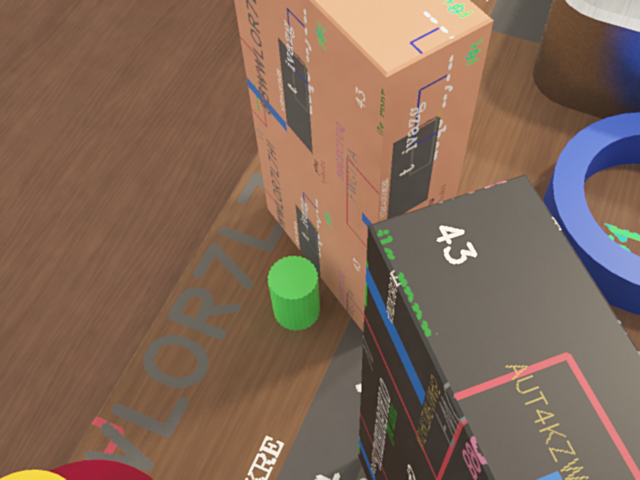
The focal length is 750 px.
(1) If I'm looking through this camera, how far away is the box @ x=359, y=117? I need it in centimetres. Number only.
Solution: 22.6
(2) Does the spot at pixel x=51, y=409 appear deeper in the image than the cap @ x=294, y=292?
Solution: Yes.
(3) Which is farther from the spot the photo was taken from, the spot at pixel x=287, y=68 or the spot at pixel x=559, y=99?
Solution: spot at pixel x=559, y=99
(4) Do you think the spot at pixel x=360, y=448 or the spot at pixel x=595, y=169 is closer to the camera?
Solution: spot at pixel x=360, y=448
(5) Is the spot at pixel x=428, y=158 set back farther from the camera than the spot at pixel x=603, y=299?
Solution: Yes.
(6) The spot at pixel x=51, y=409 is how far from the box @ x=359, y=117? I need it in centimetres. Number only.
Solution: 98.3
